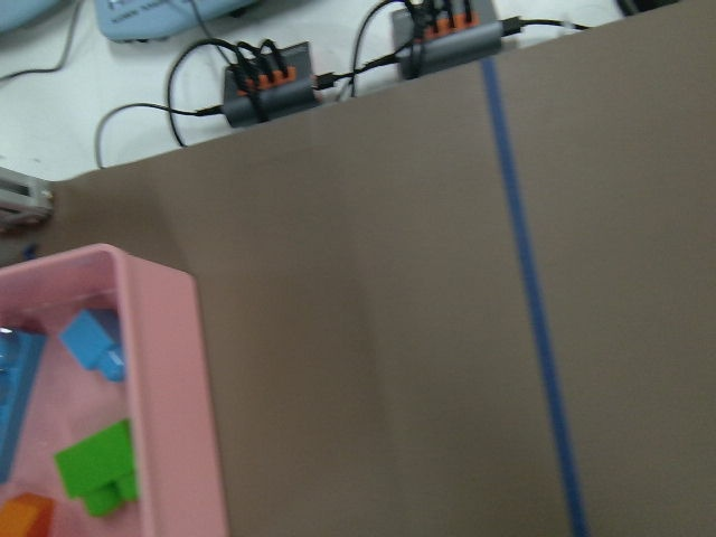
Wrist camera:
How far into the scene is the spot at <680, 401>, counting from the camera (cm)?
Its depth is about 33.4 centimetres.
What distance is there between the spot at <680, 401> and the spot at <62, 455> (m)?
I get 0.439 metres.
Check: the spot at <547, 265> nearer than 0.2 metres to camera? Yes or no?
no
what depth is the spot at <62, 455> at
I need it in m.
Approximately 0.388 metres.
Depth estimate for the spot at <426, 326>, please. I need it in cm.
Roughly 37.1 centimetres.
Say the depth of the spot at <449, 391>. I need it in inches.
It's 14.3 inches away.
